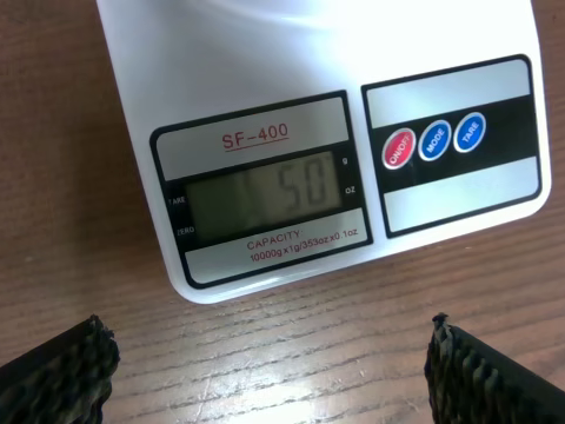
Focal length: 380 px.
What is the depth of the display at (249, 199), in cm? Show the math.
Actual size ≈ 5.2 cm
Opposite edges: (192, 214), (337, 178)
Size in pixels = sqrt((337 - 192)^2 + (214 - 178)^2) = 149 px
Distance = focal length * actual size / size in pixels = 380 * 5.2 / 149 = 13.3 cm
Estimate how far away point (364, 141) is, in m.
0.14
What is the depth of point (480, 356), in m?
0.08
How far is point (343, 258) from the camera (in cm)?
13.9
